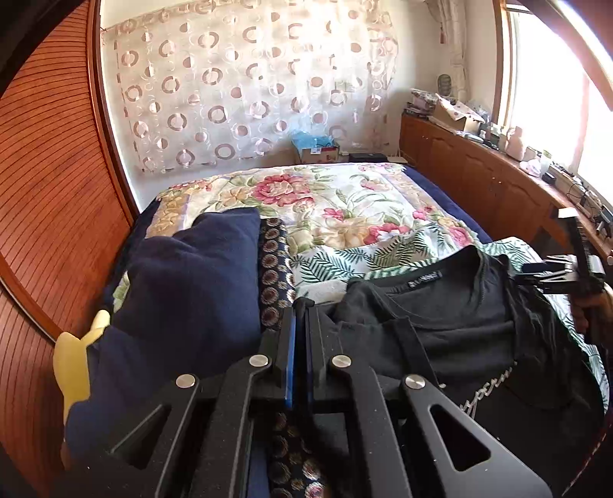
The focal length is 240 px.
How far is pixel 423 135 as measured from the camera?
1477mm

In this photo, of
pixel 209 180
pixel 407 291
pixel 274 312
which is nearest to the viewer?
pixel 274 312

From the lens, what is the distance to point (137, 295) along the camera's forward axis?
0.536 feet

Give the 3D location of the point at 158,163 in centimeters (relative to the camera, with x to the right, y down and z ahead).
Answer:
(-111.6, -74.4, 151.1)

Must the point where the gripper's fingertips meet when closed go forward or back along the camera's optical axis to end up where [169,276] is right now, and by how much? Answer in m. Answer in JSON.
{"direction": "forward", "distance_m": 0.034}

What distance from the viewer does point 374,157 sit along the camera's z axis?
68.48 inches

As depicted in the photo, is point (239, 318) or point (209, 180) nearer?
point (239, 318)

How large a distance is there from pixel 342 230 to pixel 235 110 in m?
1.296

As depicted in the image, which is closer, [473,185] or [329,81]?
[473,185]

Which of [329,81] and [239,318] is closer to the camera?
[239,318]

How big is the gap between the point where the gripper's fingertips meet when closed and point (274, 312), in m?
0.053

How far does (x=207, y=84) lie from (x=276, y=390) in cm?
181.4

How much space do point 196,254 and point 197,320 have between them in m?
0.058

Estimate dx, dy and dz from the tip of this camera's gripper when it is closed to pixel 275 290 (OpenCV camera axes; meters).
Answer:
(-0.020, -0.008, 0.063)

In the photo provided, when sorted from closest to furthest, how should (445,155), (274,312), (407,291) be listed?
(274,312), (407,291), (445,155)

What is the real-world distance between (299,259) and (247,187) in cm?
55.1

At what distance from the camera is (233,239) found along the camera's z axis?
20.2cm

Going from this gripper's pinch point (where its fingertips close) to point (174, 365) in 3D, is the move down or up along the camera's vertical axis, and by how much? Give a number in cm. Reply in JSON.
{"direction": "down", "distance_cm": 3.5}

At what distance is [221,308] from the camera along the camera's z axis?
151 millimetres

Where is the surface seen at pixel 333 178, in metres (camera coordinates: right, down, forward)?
(0.158, -0.383, 1.086)

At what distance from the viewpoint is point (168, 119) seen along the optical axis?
4.294 feet

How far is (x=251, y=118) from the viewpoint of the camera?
1.482 metres

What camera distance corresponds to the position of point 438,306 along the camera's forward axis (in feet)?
0.793

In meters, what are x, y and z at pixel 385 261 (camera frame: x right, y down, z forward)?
(0.246, 0.008, 0.651)

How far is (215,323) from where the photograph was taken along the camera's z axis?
143mm

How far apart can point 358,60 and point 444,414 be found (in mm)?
1974

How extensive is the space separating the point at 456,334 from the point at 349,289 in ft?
0.443
